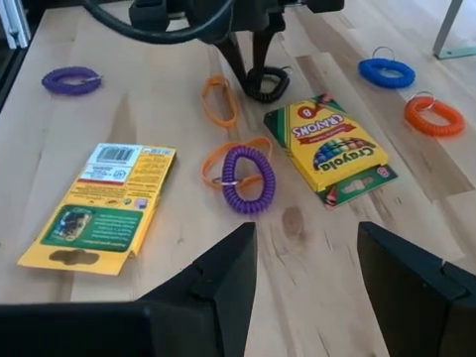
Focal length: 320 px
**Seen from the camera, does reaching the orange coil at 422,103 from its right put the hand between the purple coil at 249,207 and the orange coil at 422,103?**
no

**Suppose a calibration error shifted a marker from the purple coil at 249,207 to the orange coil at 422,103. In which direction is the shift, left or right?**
right

